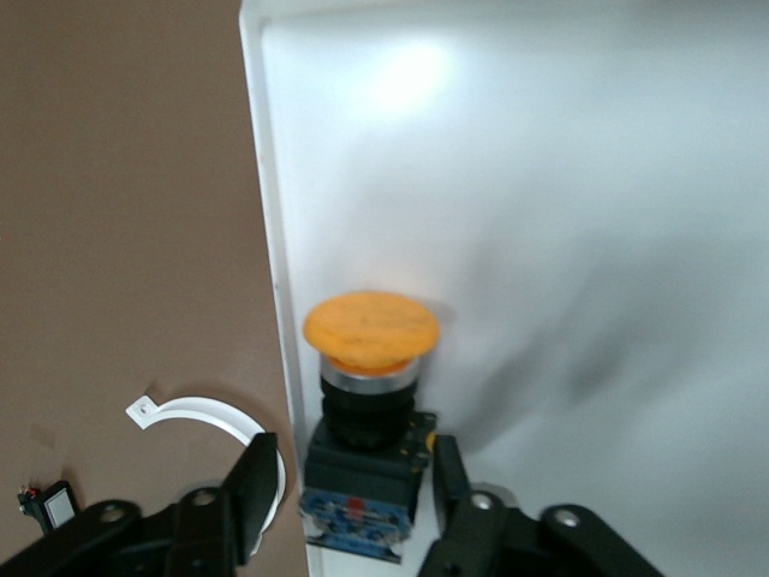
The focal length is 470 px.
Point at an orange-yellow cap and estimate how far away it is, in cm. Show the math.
Pixel: (369, 333)
Opposite edges: (304, 333), (439, 333)
Size in pixels = 439 - 304 = 135 px
Real size ≈ 4.8 cm
Depth = focal length · real size / size in pixels = 470 · 4.8 / 135 = 16.7 cm
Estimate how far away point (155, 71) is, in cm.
35.5
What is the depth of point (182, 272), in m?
0.409
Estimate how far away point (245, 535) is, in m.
0.133
